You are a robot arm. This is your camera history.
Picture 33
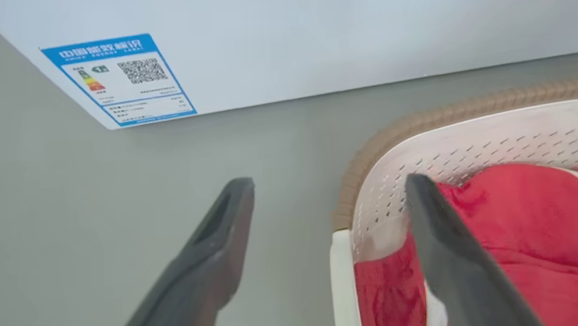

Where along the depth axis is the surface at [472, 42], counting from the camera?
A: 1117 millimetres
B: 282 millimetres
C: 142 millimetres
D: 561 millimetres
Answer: B: 282 millimetres
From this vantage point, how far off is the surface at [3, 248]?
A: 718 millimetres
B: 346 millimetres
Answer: B: 346 millimetres
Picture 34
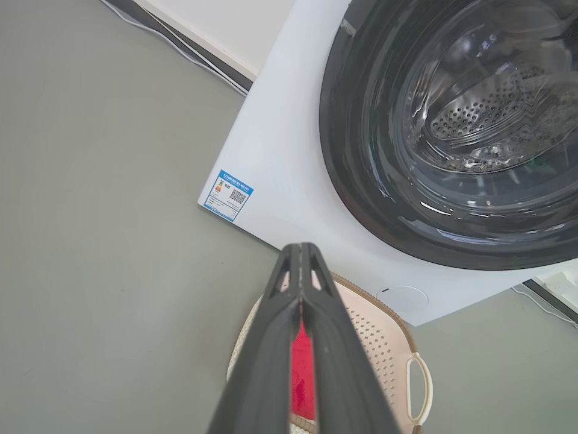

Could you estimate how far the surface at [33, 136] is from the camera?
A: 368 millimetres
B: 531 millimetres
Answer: B: 531 millimetres
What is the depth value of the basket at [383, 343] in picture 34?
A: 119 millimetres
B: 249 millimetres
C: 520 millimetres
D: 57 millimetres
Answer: C: 520 millimetres
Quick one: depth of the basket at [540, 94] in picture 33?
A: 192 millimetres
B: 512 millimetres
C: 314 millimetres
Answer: A: 192 millimetres
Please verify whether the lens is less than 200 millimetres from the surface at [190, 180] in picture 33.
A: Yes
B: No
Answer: B: No
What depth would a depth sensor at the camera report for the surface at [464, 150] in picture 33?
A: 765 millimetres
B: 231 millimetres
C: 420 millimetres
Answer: B: 231 millimetres
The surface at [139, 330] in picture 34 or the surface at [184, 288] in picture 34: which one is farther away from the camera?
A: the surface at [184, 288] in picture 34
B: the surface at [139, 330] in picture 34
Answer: A: the surface at [184, 288] in picture 34
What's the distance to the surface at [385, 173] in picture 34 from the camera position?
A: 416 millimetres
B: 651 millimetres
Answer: A: 416 millimetres
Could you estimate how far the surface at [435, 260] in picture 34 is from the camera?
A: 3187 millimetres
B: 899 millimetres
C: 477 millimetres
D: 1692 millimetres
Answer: C: 477 millimetres
